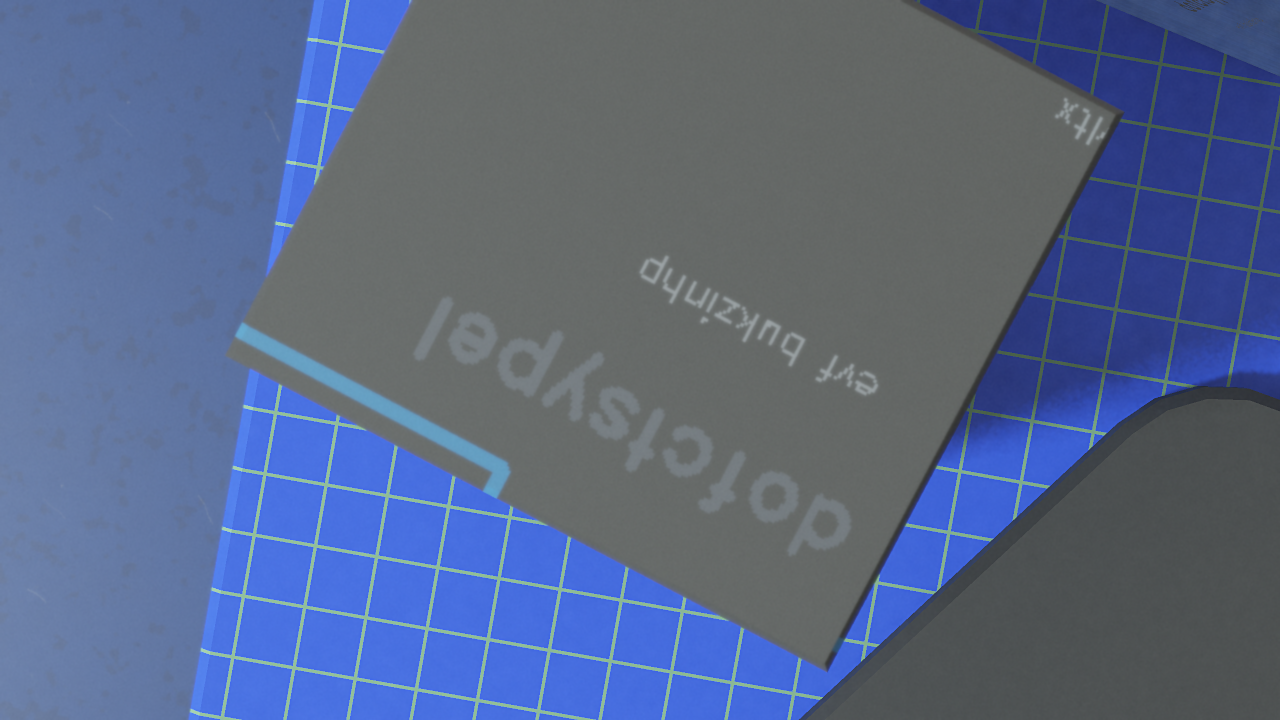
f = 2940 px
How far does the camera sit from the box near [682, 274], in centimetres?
30.6
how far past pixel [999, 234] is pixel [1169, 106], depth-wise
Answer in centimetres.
22.0
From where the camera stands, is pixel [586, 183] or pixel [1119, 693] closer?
pixel [586, 183]
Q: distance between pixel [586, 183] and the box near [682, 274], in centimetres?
1.4
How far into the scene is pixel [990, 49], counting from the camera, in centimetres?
30.5
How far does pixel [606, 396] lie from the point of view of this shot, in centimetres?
30.6
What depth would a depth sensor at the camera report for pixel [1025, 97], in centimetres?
30.5
